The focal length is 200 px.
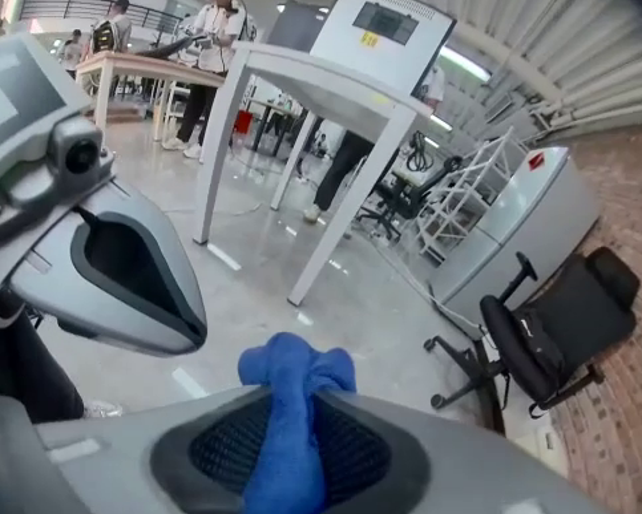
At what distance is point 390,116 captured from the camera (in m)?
0.46

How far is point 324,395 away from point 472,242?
6.165ft

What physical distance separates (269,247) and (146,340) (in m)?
0.97

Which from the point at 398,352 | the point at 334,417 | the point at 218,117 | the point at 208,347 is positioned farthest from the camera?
the point at 398,352

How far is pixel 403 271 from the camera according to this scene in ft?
5.61

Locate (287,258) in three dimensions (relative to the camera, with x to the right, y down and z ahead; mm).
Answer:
(-169, 5, 1020)

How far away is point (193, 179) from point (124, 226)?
1.53 meters

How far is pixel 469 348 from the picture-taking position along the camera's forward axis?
111.1cm

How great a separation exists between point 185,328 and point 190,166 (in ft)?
6.16

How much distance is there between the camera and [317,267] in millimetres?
695

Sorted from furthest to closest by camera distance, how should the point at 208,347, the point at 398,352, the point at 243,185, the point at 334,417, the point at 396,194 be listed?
the point at 396,194 → the point at 243,185 → the point at 398,352 → the point at 208,347 → the point at 334,417

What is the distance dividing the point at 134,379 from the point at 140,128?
336.2 centimetres

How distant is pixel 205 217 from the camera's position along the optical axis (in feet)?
2.41

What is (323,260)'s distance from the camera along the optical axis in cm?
67.9

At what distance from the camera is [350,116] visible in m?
0.73

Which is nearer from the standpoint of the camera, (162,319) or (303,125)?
(162,319)

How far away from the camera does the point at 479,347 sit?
4.376 feet

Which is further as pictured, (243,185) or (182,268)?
(243,185)

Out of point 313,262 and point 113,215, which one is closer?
point 113,215

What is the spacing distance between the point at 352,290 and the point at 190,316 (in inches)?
40.71

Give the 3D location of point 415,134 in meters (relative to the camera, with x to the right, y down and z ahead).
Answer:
(0.342, -0.443, 0.664)

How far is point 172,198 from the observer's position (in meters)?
0.98

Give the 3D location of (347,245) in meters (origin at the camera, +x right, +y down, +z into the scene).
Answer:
(0.202, -0.092, 1.542)
